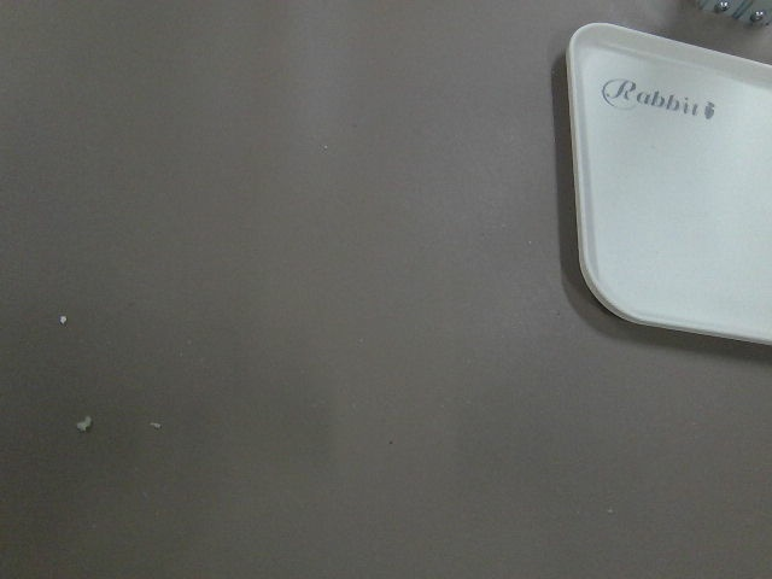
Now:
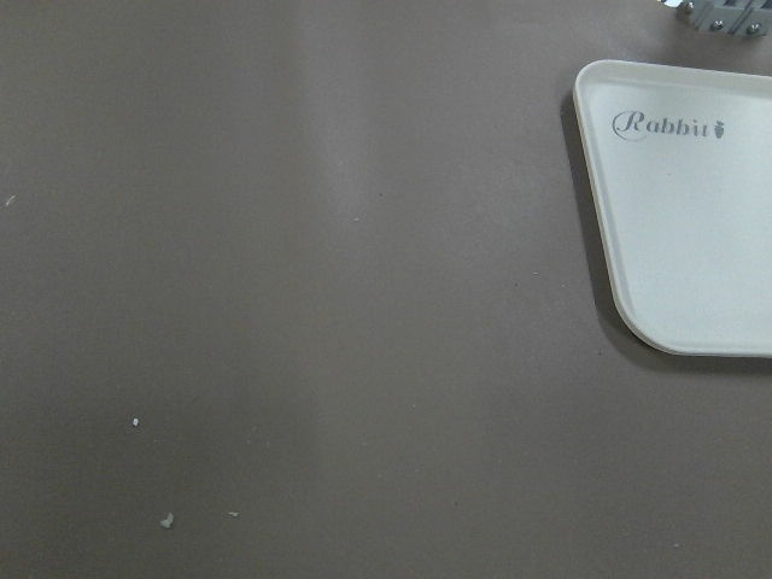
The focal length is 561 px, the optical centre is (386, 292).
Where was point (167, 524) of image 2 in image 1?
[83, 427]
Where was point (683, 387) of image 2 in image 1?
[637, 356]
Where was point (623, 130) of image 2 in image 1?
[612, 97]
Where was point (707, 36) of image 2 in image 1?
[710, 17]
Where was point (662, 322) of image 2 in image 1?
[625, 290]
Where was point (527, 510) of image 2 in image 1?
[462, 457]
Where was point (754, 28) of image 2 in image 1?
[758, 15]
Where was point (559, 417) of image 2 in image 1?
[507, 370]
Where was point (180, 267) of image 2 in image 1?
[132, 170]
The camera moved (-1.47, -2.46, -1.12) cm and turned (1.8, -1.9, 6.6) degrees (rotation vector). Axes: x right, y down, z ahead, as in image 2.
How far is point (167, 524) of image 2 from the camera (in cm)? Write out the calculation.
Same point in image 1: (83, 427)
Lens distortion: small
Corrected for the turn = (83, 427) rotated by (-1.8, 1.9, -6.6) degrees = (122, 476)
Disparity in y = 476 - 524 = -48 px
Pixels from centre = 476 - 292 = 184 px
Depth = (focal length × move down - pixels from centre × move ahead) / disparity = (561 × (-2.46) - 184 × (-1.12)) / (-48) = (-1380.06 - (-206.08)) / (-48) = -1173.98 / (-48) = 24.5 cm
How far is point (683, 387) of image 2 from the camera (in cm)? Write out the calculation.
Same point in image 1: (637, 356)
Lens distortion: small
Corrected for the turn = (637, 356) rotated by (-1.8, 1.9, -6.6) degrees = (667, 344)
Disparity in y = 344 - 387 = -43 px
Pixels from centre = 344 - 292 = 52 px
Depth = (focal length × move down - pixels from centre × move ahead) / disparity = (561 × (-2.46) - 52 × (-1.12)) / (-43) = (-1380.06 - (-58.24)) / (-43) = -1321.82 / (-43) = 30.7 cm
